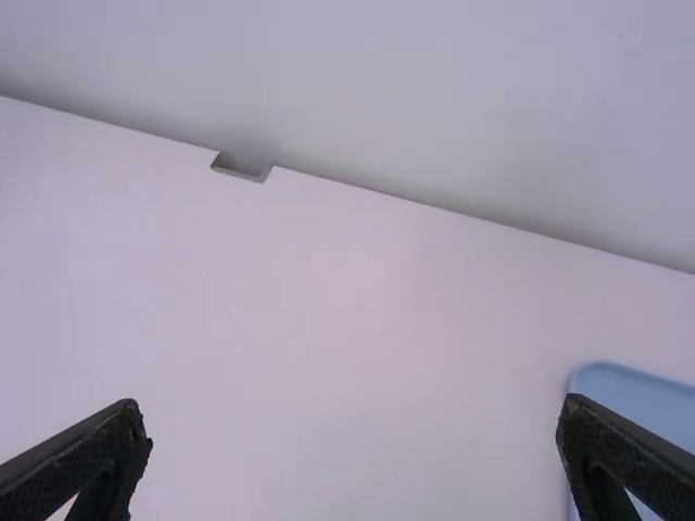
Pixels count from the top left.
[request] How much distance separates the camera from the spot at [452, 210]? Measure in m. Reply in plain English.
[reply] That's 0.487m.
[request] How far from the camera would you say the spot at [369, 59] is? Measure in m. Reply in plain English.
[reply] Roughly 0.381m.
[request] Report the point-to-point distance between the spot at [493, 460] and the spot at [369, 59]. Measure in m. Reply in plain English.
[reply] Looks like 0.349m.
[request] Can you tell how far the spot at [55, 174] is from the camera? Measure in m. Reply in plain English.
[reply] Somewhere near 0.444m.
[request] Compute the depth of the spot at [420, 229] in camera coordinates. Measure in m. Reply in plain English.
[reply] Somewhere near 0.443m.
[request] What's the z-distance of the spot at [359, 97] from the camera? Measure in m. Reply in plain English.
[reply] Somewhere near 0.412m.
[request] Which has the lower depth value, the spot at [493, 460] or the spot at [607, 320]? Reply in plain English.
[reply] Should be the spot at [493, 460].
